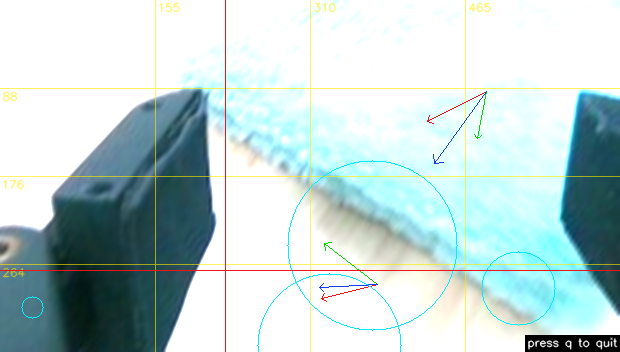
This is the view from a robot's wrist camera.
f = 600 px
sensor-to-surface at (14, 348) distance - 6 cm.
